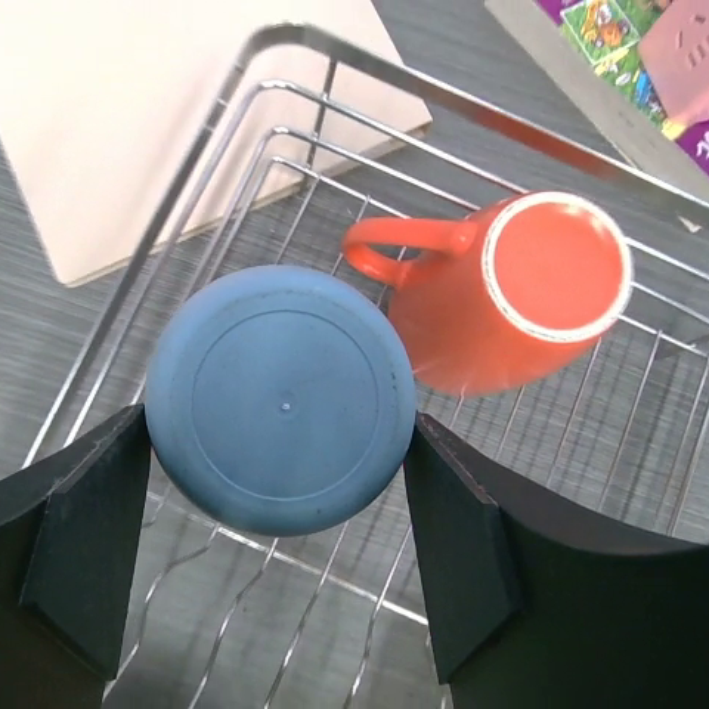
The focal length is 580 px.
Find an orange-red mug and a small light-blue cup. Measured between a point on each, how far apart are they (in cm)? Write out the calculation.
Orange-red mug: pixel (538, 287), depth ≈ 20.9 cm
Small light-blue cup: pixel (279, 396), depth ≈ 11.4 cm
Gap across the image ≈ 9.8 cm
Depth gap = 20.9 − 11.4 = 9.5 cm
Straight-line distance = √(gap across the image² + depth gap²) = √(9.8² + 9.5²) = 13.6 cm
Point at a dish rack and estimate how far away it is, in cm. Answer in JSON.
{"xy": [302, 42], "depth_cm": 24.1}
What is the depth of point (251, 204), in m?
0.335
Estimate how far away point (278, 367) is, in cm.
11.4
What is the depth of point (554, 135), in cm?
23.6
